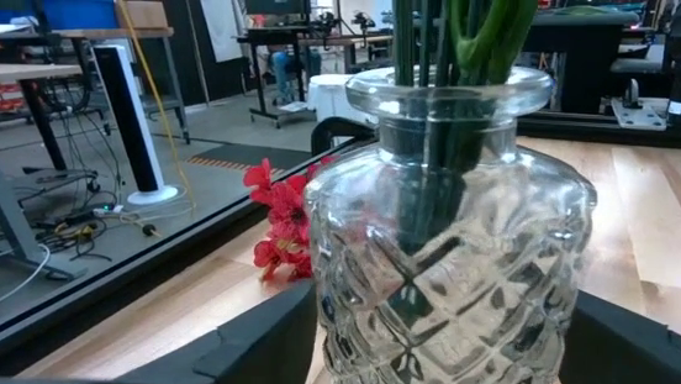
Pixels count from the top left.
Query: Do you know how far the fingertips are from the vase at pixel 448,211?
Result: I estimate 50 mm.
